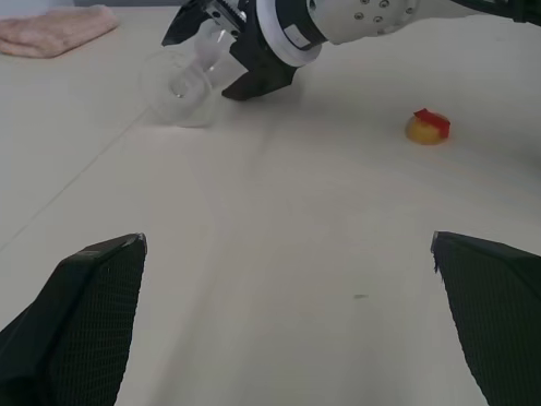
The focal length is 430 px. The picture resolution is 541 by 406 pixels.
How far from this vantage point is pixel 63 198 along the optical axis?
32.4 centimetres

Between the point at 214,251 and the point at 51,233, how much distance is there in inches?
4.65

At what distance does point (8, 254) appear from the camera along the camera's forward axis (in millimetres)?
277

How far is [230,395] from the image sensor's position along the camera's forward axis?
19.4cm

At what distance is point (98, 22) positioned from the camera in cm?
66.8

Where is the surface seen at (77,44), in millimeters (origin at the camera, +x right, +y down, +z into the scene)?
(-286, -236, 636)

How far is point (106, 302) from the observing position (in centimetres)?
7.6

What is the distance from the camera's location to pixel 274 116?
0.395 meters

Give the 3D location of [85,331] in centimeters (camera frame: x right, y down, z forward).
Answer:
(-2.9, 2.0, 6.7)

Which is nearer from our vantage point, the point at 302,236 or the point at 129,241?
the point at 129,241

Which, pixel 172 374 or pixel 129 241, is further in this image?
pixel 172 374

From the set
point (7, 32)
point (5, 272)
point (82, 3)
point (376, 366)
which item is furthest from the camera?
point (82, 3)

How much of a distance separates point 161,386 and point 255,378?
1.72 inches

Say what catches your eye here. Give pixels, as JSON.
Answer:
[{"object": "clear wine glass", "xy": [181, 86]}]

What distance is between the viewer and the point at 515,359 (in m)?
0.074

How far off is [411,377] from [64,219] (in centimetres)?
24.4

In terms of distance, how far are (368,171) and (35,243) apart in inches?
9.32

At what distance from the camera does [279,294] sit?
0.778ft
